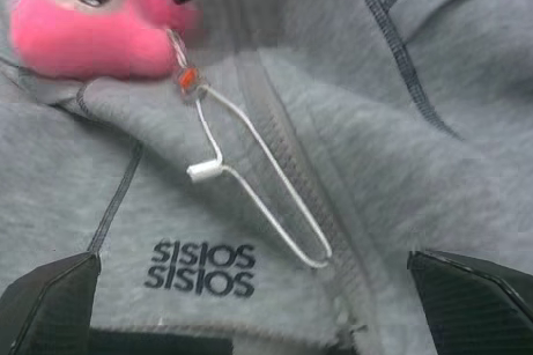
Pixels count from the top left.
Answer down or up: on screen, which way is the plush toy from the small dark logo?

Up.

To reach the small dark logo, does the plush toy need to go left or right, judging by the image?

Right.

